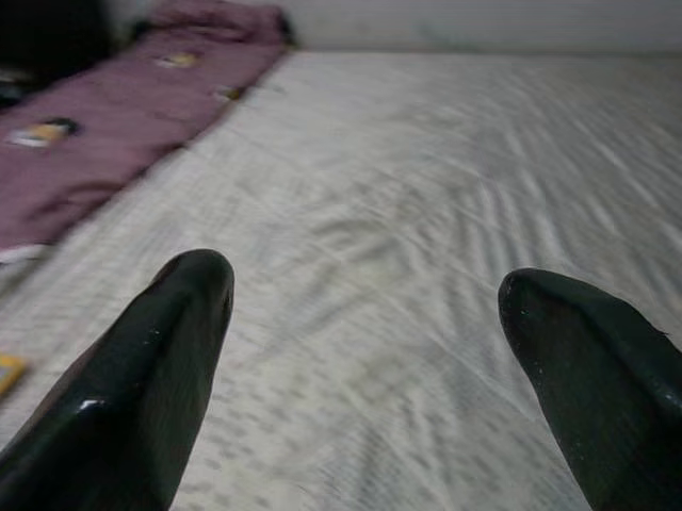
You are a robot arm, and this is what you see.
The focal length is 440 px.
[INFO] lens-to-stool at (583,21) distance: can't see any stool
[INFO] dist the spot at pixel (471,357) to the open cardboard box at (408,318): can't see any open cardboard box
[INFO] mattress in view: yes
